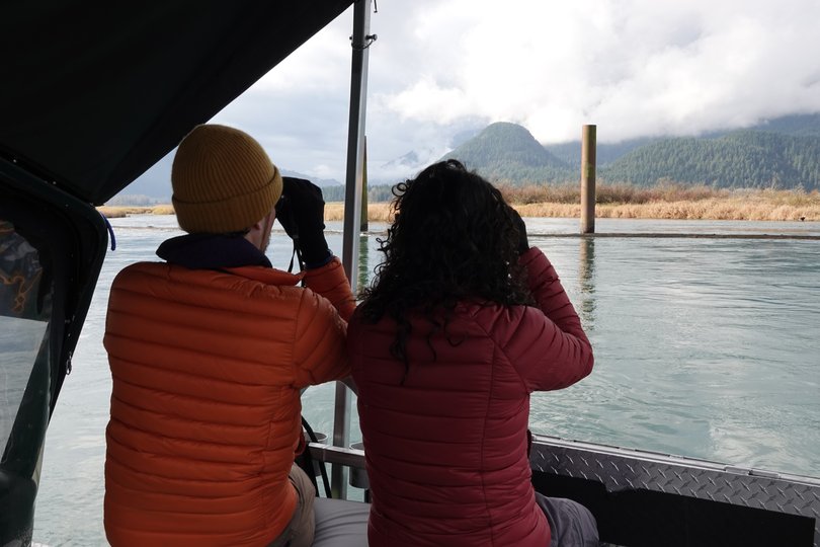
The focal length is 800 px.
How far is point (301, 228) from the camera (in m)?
1.690
